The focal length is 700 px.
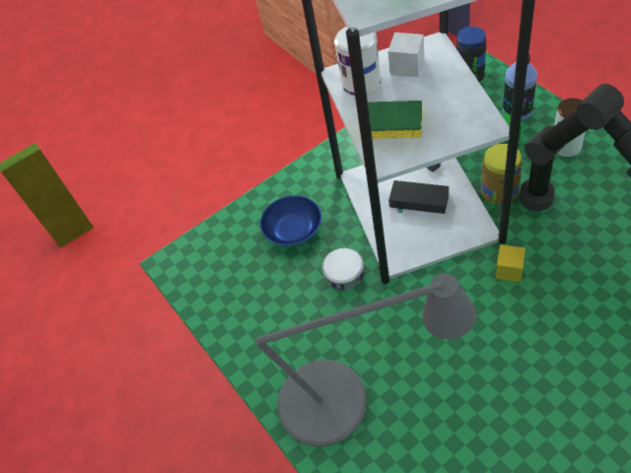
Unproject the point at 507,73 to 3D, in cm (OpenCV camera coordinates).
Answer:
(42.9, -36.5, 154.1)

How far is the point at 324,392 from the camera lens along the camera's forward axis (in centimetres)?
127.0

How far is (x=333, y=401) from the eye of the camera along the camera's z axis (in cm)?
125.7

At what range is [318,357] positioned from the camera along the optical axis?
4.376 ft

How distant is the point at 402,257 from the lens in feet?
4.67

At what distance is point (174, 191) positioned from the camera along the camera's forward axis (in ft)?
9.35

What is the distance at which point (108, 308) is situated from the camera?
2558 mm

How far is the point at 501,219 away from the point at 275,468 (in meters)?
1.17

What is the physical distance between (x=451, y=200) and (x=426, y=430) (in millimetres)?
509

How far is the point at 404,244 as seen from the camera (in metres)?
1.44

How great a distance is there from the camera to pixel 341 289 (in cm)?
140.7

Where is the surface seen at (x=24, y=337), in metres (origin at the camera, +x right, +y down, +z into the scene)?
(-1.046, 0.363, 2.542)

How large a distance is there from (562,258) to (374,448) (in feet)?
1.76

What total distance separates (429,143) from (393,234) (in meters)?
0.32

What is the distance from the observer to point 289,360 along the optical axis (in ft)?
4.40

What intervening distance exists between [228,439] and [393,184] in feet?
3.64

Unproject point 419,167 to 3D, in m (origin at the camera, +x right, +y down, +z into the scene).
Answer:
(0.176, -0.117, 1.168)

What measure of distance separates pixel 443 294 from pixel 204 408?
1.47m
